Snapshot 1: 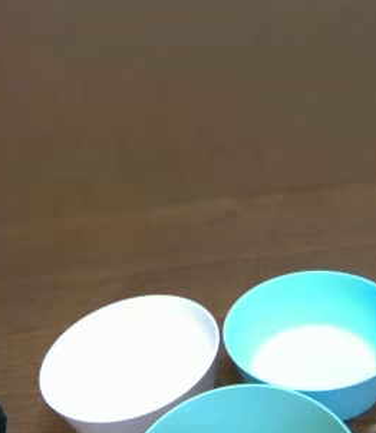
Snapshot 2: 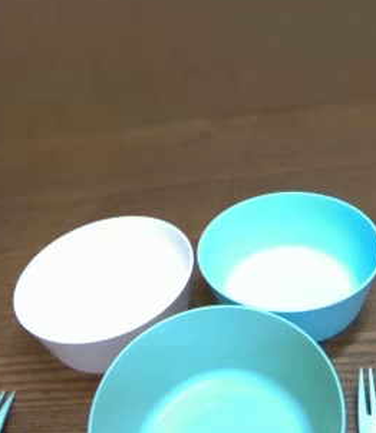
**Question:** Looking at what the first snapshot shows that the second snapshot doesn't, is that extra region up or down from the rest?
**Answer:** Up

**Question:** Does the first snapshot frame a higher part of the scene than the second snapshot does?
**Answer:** Yes

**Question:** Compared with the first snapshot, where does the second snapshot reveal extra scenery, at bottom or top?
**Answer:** Bottom

